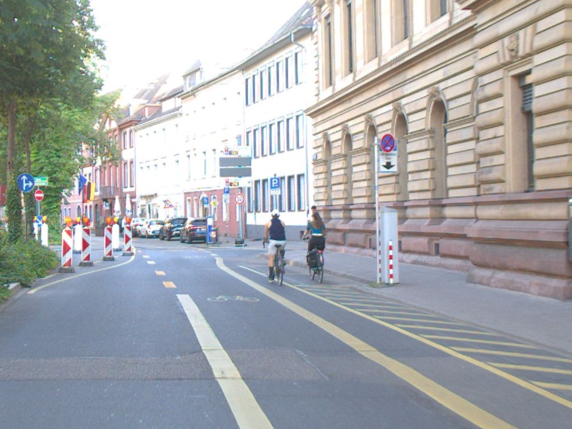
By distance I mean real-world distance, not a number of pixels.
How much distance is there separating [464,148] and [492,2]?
204 inches

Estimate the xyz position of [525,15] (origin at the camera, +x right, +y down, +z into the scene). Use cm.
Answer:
(439, -351, 1883)

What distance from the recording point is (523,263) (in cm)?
1887

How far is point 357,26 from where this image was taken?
35758mm

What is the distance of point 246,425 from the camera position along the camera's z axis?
718 cm

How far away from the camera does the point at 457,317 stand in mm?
15826

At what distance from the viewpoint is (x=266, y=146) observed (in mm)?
63862

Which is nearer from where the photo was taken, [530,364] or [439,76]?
[530,364]

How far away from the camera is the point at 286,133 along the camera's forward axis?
59.9m

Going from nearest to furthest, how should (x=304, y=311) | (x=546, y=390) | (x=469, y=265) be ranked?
(x=546, y=390) < (x=304, y=311) < (x=469, y=265)

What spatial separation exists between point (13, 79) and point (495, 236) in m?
11.6

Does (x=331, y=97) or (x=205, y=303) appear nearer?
(x=205, y=303)

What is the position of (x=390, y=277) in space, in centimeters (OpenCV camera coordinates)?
(229, 133, 2212)

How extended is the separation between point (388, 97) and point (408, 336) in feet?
63.1

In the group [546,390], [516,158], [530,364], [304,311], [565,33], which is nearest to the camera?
[546,390]

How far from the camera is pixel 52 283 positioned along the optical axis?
878 inches

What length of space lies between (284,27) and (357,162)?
30.9 meters

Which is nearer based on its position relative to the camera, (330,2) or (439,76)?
(439,76)

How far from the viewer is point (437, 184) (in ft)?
90.4

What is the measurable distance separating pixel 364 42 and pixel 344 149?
4.70 metres

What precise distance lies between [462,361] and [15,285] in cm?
1143

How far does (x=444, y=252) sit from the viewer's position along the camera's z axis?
26264mm

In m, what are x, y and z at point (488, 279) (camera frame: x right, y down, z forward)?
(4.06, 1.25, 20.51)
